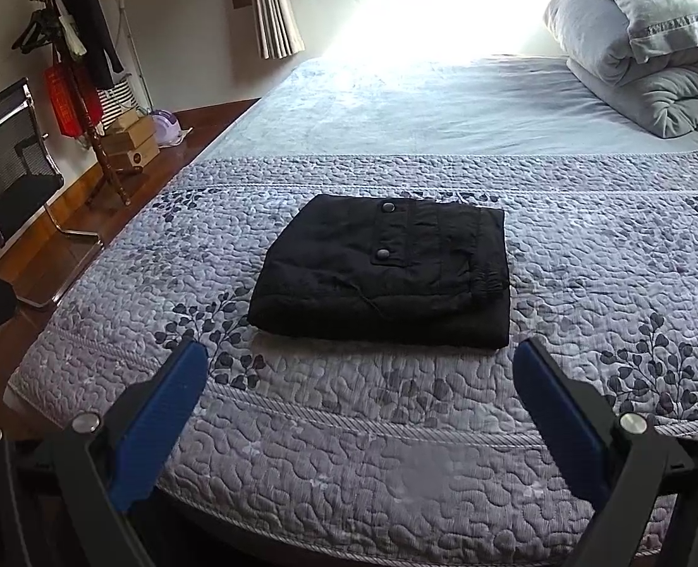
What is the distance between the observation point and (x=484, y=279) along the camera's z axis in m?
0.446

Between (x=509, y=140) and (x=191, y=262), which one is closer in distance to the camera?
(x=191, y=262)

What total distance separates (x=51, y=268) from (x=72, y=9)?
53.96 inches

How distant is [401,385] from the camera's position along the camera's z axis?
44.2 centimetres

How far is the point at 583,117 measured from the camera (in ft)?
2.812

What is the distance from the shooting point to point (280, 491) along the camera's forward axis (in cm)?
36.5

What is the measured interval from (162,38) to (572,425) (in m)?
2.901

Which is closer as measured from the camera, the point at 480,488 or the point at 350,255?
the point at 480,488

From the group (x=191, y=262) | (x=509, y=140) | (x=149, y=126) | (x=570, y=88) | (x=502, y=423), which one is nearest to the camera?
(x=502, y=423)

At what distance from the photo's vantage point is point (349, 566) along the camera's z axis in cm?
33.0

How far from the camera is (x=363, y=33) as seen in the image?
185.4cm

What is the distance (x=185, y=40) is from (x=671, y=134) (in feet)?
8.807

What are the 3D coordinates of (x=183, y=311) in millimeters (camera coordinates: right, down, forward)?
(-256, 48, 566)

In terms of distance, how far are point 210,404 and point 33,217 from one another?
2.149m

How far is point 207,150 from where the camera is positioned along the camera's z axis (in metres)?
1.079

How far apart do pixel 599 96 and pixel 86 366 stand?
1463mm

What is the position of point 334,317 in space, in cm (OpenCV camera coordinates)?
(-1.7, 3.9, 45.3)

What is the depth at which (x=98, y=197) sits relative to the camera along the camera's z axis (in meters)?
2.059

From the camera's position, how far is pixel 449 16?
5.481 feet

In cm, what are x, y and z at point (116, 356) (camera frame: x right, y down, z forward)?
(-36.1, 12.3, 52.1)

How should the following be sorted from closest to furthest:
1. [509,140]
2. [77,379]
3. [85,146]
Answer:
[77,379], [509,140], [85,146]

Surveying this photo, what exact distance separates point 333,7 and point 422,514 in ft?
7.503

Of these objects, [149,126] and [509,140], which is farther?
[149,126]
